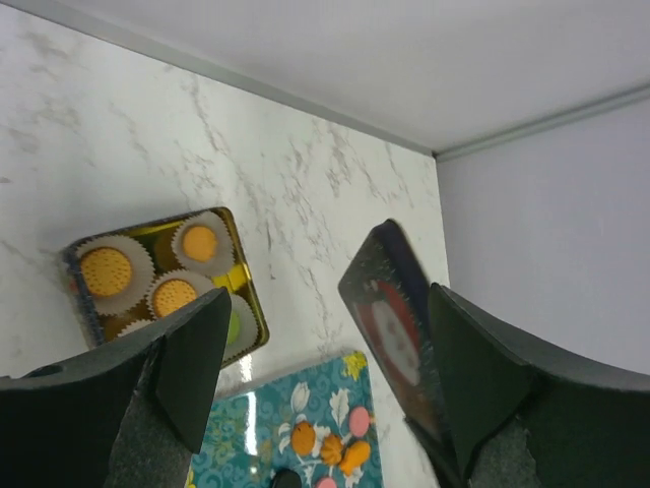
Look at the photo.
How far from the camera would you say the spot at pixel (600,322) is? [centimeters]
about 76.0 cm
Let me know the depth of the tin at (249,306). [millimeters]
about 485 mm
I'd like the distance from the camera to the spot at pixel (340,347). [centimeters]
about 63.6 cm
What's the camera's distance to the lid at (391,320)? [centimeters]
about 26.9 cm
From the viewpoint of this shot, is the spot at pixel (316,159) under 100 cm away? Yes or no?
yes
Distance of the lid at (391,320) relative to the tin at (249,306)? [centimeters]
about 25.9 cm
